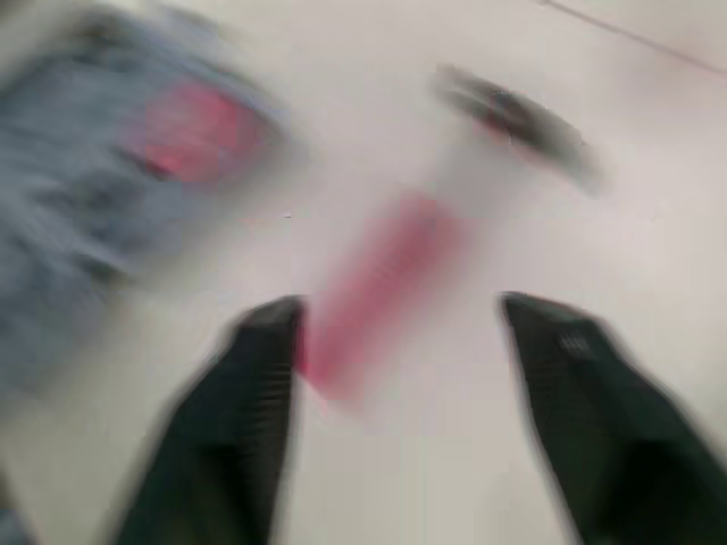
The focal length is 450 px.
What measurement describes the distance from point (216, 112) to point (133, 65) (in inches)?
3.37

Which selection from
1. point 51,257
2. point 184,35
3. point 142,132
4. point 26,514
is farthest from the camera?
point 184,35

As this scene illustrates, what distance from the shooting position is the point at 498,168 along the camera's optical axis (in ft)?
0.750

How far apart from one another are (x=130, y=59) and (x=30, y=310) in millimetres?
178

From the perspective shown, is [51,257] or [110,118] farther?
[110,118]

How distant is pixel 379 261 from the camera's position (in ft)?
0.707

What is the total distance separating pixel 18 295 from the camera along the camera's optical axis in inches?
8.81

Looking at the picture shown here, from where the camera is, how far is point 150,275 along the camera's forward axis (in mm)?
223

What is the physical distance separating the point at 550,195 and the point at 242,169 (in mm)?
160

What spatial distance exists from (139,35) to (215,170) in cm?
14.0

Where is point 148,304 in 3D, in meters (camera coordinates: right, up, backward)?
(-0.110, -0.016, -0.222)

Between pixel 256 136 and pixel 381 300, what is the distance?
0.122 meters

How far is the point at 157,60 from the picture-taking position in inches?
11.33

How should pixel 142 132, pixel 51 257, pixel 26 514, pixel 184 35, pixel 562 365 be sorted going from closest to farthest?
pixel 562 365, pixel 26 514, pixel 51 257, pixel 142 132, pixel 184 35

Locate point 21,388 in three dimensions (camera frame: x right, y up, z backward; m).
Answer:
(-0.161, -0.054, -0.205)

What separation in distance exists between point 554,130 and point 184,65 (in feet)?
0.738

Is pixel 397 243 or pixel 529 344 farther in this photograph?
pixel 397 243

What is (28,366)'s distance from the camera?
0.201 m

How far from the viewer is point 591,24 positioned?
0.865 ft

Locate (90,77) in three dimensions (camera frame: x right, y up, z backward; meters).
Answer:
(-0.185, 0.131, -0.295)

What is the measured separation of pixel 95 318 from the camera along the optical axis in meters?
0.214

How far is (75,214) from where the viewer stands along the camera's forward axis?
241mm

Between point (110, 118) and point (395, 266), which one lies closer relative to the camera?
point (395, 266)
